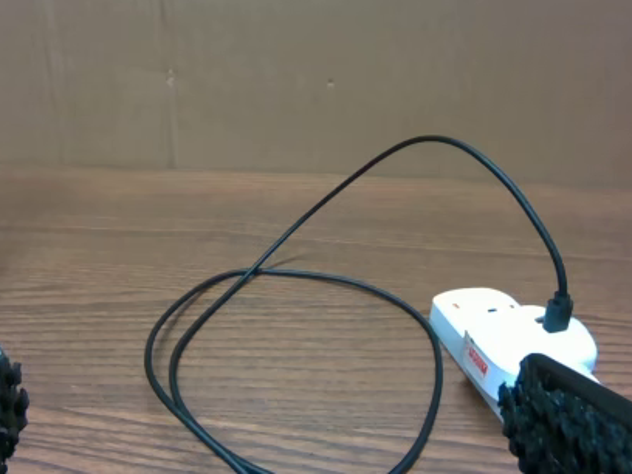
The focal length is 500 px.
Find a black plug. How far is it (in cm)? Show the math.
Location: (561, 304)
Endpoints: (553, 331), (562, 295)
Apparent span = √((562 - 553)² + (331 - 295)²) = 37 px
Actual span ≈ 2.2 cm
Distance from the camera = focal length · actual span / apparent span = 500 · 2.2 / 37 = 29.7 cm
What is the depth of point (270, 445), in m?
0.285
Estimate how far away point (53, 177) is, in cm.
61.7
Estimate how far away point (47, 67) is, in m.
0.604
